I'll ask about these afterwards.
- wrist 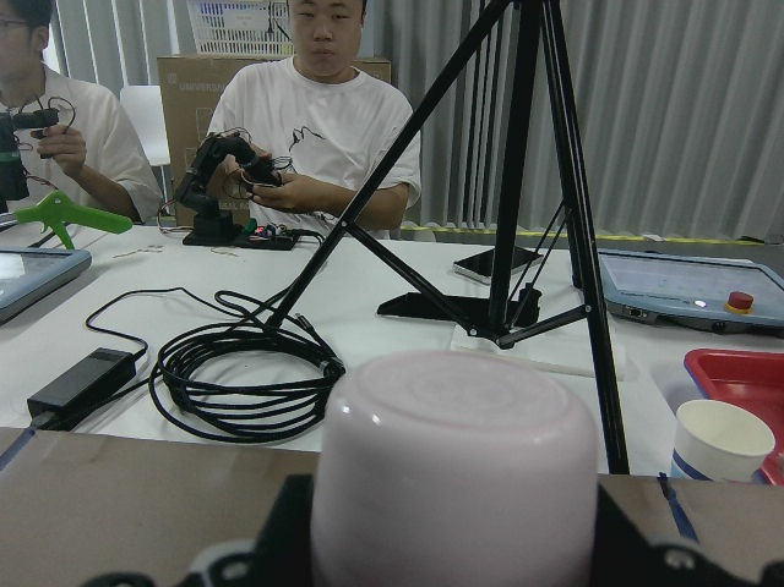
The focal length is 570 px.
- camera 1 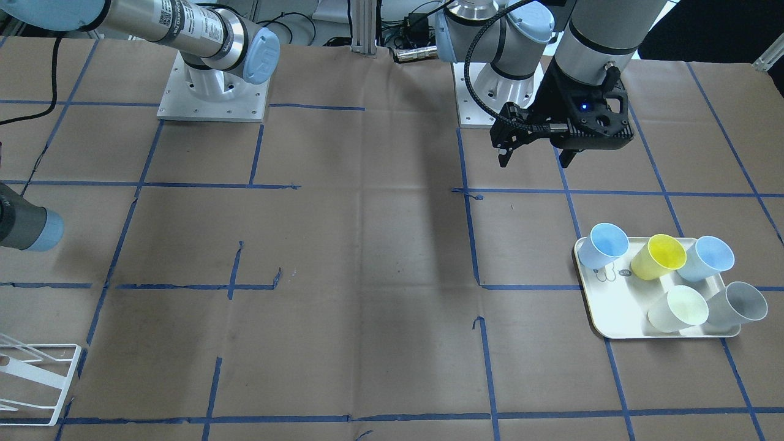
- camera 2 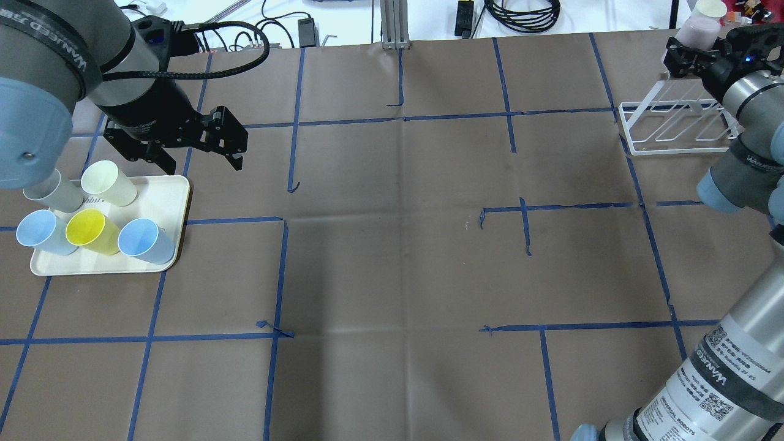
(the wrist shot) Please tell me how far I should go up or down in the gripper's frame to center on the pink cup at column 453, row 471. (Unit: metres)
up: 0.032
